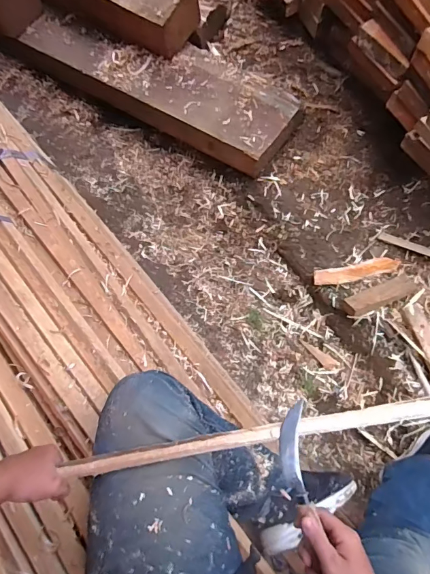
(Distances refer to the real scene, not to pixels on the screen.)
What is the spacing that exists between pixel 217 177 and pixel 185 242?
279 millimetres

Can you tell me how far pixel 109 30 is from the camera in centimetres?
142.9

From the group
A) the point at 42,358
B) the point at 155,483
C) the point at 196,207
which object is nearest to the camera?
the point at 155,483

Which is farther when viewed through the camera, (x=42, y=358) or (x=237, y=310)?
(x=237, y=310)

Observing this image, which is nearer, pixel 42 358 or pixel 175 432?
pixel 175 432

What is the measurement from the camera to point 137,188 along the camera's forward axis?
1.451 m

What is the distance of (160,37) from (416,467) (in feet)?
4.725

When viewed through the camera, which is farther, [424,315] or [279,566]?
[424,315]

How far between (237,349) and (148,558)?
2.467 ft

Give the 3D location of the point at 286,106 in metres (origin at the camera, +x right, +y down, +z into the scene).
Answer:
(0.229, -0.573, 1.355)

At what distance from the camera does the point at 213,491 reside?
53.2 centimetres

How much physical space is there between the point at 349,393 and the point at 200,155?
3.170 ft

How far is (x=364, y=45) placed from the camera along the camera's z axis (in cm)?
120.6

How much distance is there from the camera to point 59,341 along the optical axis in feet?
2.306

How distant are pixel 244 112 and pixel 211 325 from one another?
69.1 cm

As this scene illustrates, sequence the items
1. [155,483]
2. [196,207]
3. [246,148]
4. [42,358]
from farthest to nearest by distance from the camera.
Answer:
[196,207]
[246,148]
[42,358]
[155,483]

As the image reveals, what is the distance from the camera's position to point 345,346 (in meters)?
1.201

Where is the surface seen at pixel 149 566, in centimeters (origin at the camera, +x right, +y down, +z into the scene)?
(-7.9, 33.4, 45.6)

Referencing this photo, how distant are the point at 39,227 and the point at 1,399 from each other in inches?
16.51

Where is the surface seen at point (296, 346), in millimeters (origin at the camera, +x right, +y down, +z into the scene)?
(249, 186, 1239)

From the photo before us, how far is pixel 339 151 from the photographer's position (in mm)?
1402

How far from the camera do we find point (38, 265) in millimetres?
810

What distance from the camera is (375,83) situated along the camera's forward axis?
1.219 meters
